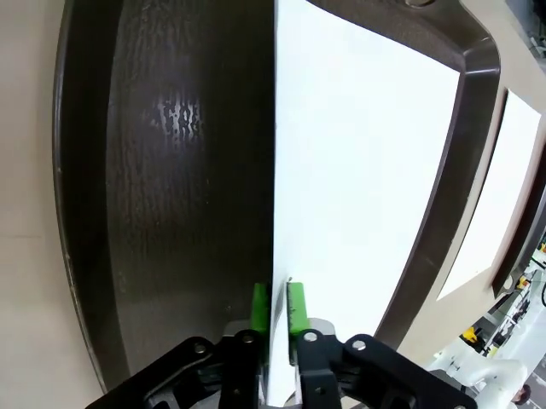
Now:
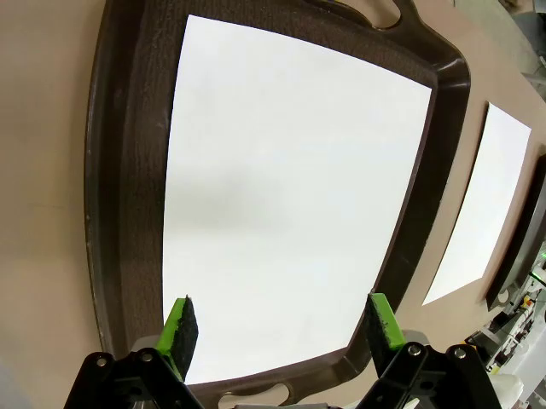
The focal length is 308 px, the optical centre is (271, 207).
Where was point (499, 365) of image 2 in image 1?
[497, 345]
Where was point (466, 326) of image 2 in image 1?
[472, 315]
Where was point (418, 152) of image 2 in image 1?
[445, 145]
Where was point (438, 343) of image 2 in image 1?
[447, 334]
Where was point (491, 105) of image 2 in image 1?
[510, 92]
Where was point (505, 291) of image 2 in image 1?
[509, 277]
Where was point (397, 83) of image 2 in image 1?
[430, 69]
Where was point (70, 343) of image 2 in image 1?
[66, 383]
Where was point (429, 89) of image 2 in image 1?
[457, 75]
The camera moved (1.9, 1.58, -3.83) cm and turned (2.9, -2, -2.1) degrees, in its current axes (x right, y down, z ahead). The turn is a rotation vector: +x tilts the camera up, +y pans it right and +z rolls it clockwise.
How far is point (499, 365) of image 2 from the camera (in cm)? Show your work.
Match in image 1: (497, 345)
Lens distortion: too large to triangulate
Depth ≈ 169.7 cm
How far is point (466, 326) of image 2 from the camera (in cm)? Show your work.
Match in image 1: (472, 315)
Lens distortion: too large to triangulate
Depth ≈ 59.2 cm
